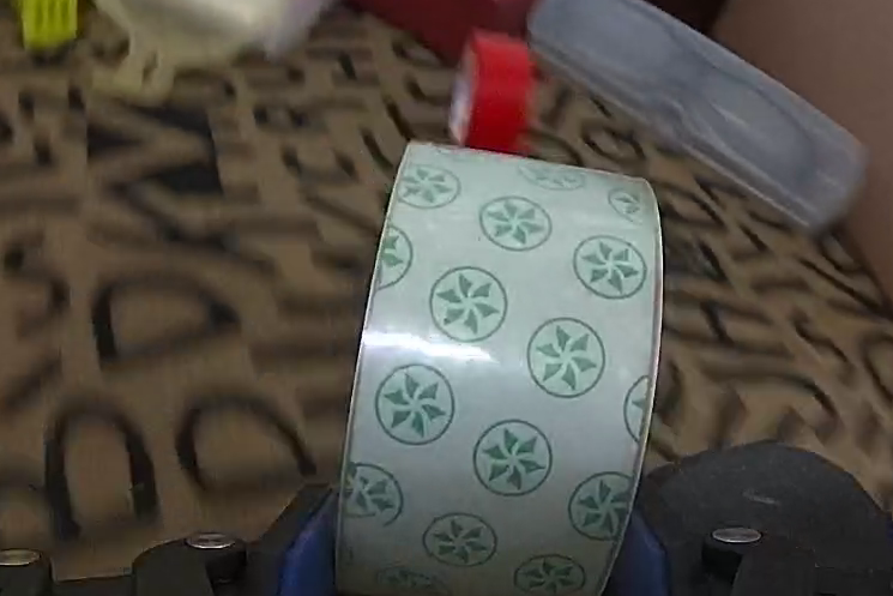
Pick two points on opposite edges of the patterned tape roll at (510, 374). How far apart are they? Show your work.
Actual size ≈ 4.2 cm
Opposite edges: (356, 363), (654, 408)
Size in the image = √((654 - 356)² + (408 - 363)²) = 301 px
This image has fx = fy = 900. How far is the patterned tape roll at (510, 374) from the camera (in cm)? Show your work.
Distance = focal length · actual size / size in the image = 900 · 4.2 / 301 = 12.6 cm
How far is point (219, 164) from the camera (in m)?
0.274
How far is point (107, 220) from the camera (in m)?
0.243
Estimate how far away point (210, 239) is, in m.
0.249
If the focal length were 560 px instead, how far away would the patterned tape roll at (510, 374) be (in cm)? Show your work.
Distance = focal length · actual size / size in the image = 560 · 4.2 / 301 = 7.8 cm
